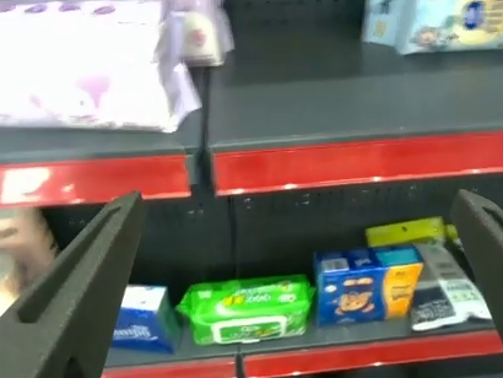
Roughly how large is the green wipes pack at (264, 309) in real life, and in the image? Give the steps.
Real size ~ 19.9 cm
Edge pixels: (185, 315), (312, 306)
Size in pixels = sqrt((312 - 185)**2 + (315 - 306)**2) = 127 px
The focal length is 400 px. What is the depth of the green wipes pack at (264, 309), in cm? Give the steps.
Distance = focal length * real size / size in pixels = 400 * 19.9 / 127 = 62.7 cm
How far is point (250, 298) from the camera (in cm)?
63.1
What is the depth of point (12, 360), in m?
0.073
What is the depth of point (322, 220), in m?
0.827
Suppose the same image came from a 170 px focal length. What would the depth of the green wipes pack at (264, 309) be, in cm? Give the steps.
Distance = focal length * real size / size in pixels = 170 * 19.9 / 127 = 26.6 cm
